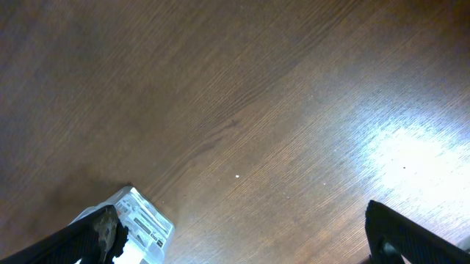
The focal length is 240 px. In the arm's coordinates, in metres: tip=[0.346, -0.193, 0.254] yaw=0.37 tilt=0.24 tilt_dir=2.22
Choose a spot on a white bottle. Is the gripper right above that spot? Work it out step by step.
White bottle: at (150, 226)
Where the gripper would land: (245, 120)
Error right in the picture ≈ -0.141 m
Error up in the picture ≈ -0.161 m
Picture right, in the arm's axes = (cos(yaw), sin(yaw)) = (cos(0.37), sin(0.37)) = (0.932, 0.362)
Picture up, in the arm's axes = (-sin(yaw), cos(yaw)) = (-0.362, 0.932)
Move = error right × picture right + error up × picture up = -0.141 × (0.932, 0.362) + (-0.161) × (-0.362, 0.932) = (-0.073, -0.201) m
New position = tip + move = (0.346, -0.193) + (-0.073, -0.201) = (0.273, -0.394) m
Distance to move = √((-0.073)² + (-0.201)²) = 0.214 m
Lined up (within 0.02 m)? 0.214 ≥ 0.02, so no
